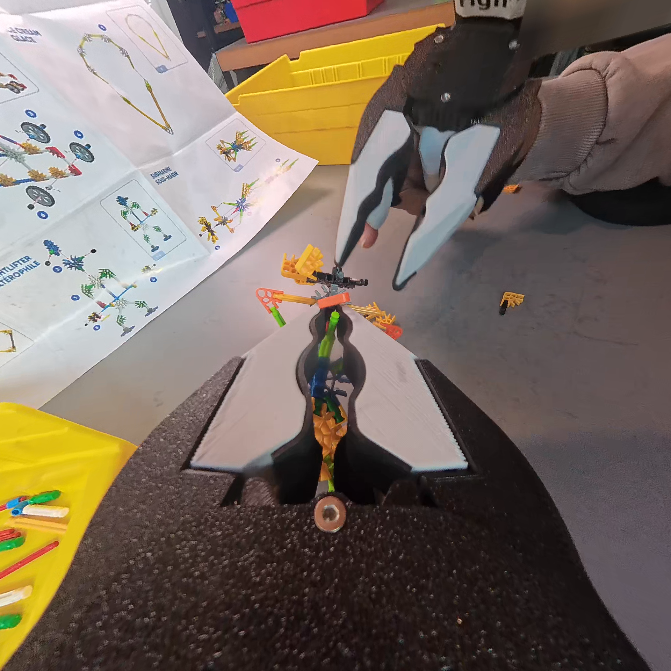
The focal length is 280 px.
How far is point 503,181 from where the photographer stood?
170 millimetres

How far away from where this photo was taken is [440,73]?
6.67 inches

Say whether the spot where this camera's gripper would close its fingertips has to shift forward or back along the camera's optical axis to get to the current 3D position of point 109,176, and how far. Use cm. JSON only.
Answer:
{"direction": "forward", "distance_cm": 13.4}

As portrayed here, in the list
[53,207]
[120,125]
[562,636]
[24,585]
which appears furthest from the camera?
[120,125]

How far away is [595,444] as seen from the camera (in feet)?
0.534

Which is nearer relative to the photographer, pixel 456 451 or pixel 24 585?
pixel 456 451

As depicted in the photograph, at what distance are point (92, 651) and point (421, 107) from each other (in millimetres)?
245

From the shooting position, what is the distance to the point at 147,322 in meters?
0.305

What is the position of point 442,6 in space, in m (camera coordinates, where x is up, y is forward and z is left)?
(0.535, 0.458, -0.174)

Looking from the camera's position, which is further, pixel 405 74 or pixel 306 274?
pixel 405 74

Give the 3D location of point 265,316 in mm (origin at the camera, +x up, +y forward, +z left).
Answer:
(18, 277, 69)

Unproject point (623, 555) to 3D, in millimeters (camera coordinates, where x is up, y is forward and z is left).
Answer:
(-105, 135, -138)

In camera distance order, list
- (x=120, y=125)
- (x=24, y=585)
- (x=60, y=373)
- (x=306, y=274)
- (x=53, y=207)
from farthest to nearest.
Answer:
(x=120, y=125)
(x=60, y=373)
(x=53, y=207)
(x=24, y=585)
(x=306, y=274)

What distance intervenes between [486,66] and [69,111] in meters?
0.358

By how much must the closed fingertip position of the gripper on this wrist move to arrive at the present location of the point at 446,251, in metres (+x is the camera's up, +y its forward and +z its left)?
(0.070, 0.129, -0.111)

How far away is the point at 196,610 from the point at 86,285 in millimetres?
368

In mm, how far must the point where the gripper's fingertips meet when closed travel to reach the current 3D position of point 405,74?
157

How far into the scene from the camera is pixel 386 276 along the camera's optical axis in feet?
0.911

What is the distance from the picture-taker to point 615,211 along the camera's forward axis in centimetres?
25.4

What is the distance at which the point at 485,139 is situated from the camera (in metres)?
0.159

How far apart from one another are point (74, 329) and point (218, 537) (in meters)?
0.364

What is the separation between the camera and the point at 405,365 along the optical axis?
0.094 m

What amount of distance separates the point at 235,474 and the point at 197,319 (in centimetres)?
26.5

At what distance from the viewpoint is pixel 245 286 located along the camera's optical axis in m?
0.310

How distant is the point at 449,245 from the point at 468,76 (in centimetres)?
14.1

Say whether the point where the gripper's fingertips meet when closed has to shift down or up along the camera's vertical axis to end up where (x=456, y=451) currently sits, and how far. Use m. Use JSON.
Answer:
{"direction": "down", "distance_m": 0.042}

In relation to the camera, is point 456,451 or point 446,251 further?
point 446,251
